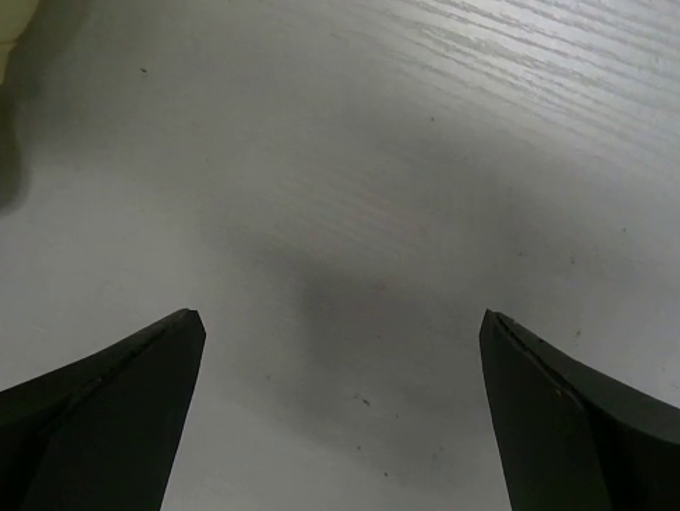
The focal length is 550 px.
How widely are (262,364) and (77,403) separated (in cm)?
15.8

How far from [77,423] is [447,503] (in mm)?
192

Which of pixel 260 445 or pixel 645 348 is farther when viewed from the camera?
pixel 260 445

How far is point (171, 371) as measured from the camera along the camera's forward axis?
0.128 meters

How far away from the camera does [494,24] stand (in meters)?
0.186

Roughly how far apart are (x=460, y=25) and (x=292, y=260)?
10.9 centimetres

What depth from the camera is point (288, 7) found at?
0.203 m

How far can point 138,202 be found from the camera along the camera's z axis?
0.786 feet

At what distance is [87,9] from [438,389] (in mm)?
209

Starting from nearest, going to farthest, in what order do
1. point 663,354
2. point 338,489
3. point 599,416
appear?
point 599,416, point 663,354, point 338,489

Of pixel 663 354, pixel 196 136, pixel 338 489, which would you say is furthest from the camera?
pixel 338 489

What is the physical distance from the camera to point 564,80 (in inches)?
7.25

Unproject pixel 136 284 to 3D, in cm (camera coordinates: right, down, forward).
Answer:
(-9.1, 1.3, 25.0)

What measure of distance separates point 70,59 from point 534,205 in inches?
7.71

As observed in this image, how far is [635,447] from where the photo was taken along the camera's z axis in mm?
65

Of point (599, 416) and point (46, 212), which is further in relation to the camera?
point (46, 212)

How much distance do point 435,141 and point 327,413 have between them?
0.410 feet

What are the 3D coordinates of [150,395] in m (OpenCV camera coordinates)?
(-0.039, 0.029, 0.116)

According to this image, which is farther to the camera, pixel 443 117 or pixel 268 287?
pixel 268 287

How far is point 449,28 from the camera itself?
7.48 inches

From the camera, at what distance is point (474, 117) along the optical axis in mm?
195

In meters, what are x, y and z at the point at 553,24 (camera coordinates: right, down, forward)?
(0.072, -0.077, 0.181)

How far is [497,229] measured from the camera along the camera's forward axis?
0.663 feet
